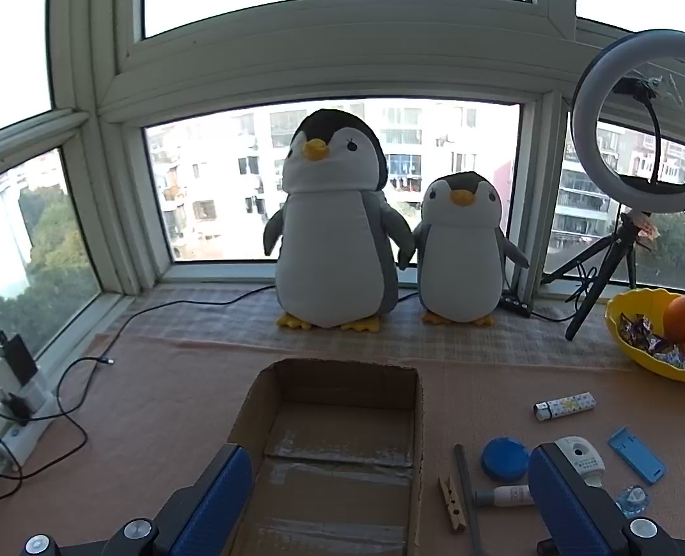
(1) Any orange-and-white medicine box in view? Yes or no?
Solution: no
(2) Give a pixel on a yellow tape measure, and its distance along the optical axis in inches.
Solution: This photo doesn't show any yellow tape measure.
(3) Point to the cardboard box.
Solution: (327, 490)
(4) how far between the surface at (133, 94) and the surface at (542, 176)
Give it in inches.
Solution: 25.2 inches
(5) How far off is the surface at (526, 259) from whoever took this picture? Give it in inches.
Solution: 20.0 inches
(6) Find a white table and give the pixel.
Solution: I don't see the white table anywhere in the frame.
